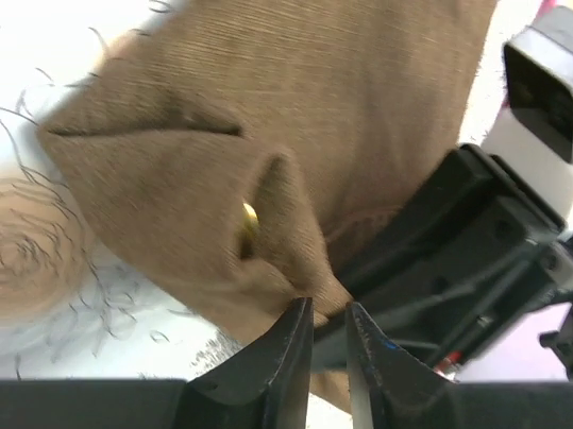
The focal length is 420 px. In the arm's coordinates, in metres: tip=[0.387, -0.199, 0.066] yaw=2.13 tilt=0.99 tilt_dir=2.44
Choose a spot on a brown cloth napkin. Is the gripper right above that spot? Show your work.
Brown cloth napkin: pixel (313, 112)
Going straight down, the gripper lands at: (239, 267)
Offset right in the picture ≈ 0.046 m
Offset up in the picture ≈ 0.051 m
Picture right, in the arm's axes = (cos(yaw), sin(yaw)) = (cos(2.13), sin(2.13)) = (-0.531, 0.848)
Picture up, in the arm's axes = (-sin(yaw), cos(yaw)) = (-0.848, -0.531)
Move = offset right * picture right + offset up * picture up = 0.046 * (-0.531, 0.848) + 0.051 * (-0.848, -0.531) = (-0.068, 0.012) m
Goal = tip + move = (0.387, -0.199) + (-0.068, 0.012) = (0.319, -0.187) m
Length of the move = sqrt((-0.068)^2 + 0.012^2) = 0.069 m
Lined up (within 0.02 m)? 0.069 >= 0.02, so no
